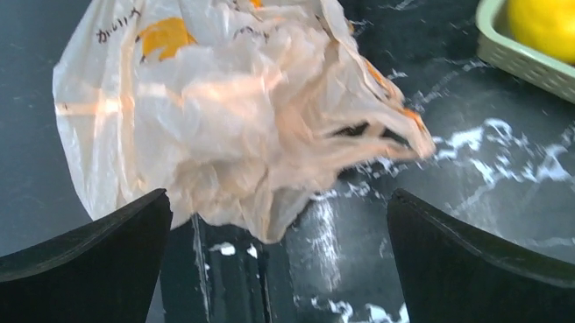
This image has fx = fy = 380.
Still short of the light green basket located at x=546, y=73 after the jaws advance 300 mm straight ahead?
no
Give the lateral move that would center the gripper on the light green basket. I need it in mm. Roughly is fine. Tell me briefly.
Around 192 mm to the right.
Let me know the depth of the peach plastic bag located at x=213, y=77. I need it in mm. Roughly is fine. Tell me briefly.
230 mm from the camera.
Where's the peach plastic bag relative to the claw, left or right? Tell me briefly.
Left, no doubt.
